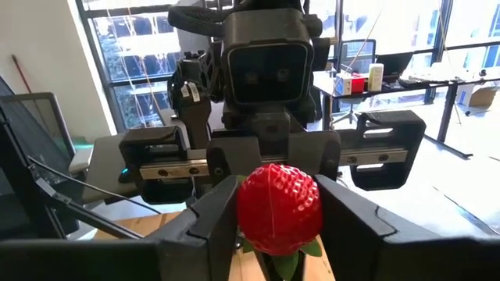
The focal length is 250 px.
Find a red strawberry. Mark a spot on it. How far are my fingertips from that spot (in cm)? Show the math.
Where the fingertips would meet: at (279, 183), depth ≈ 10.9 cm
Red strawberry: at (280, 217), depth ≈ 8.0 cm
Forward = object depth - fingertip depth = 8.0 - 10.9 = -2.9 cm
Right of the fingertips ≈ -0.3 cm
Down from the fingertips ≈ 0.6 cm
Straight-line distance = √(forward² + right² + down²) = √((-2.9)² + (-0.3)² + 0.6²) = 3.0 cm
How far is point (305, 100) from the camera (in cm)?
16.5
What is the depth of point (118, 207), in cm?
84.8
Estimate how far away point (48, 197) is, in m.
0.526
